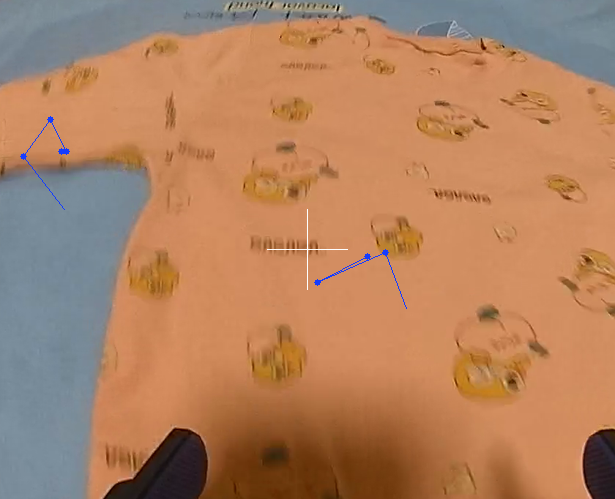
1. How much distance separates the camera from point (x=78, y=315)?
18 centimetres.
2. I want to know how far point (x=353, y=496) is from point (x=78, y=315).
14 centimetres.
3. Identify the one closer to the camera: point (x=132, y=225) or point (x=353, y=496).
Point (x=353, y=496).
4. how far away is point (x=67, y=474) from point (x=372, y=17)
38 centimetres.
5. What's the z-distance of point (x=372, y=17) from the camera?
36 centimetres.
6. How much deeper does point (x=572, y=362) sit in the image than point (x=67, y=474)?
3 centimetres.
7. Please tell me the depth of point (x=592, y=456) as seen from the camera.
8 centimetres.
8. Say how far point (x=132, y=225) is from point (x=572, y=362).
22 centimetres.
